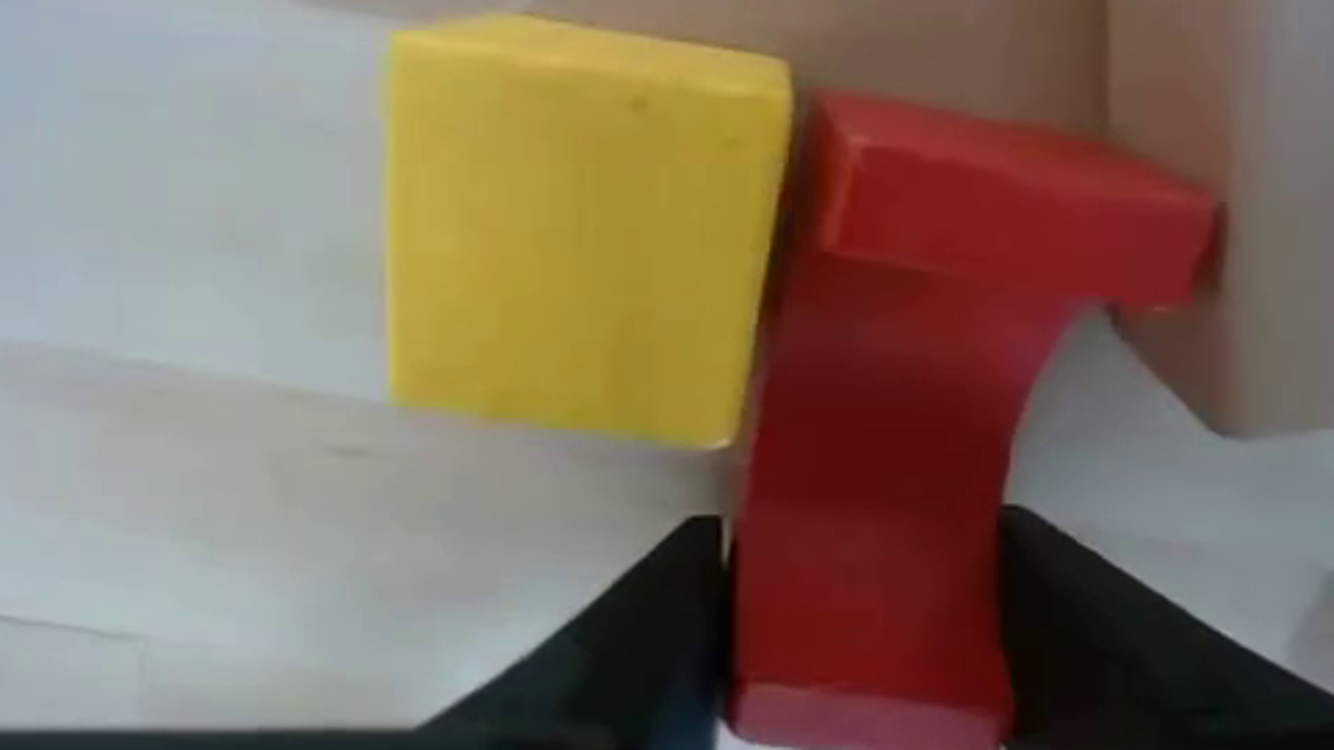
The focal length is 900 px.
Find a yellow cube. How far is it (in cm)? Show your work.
Pixel: (588, 142)
Endpoints: (389, 199), (764, 256)
Apparent size = sqrt((764 - 389)^2 + (256 - 199)^2) = 379 px
Physical size: about 2.9 cm
Distance from the camera = focal length * physical size / apparent size = 900 * 2.9 / 379 = 6.9 cm
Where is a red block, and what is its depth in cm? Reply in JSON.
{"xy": [981, 225], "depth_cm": 7.2}
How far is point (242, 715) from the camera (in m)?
0.135
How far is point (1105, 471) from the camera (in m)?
0.112
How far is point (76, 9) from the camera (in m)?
0.091
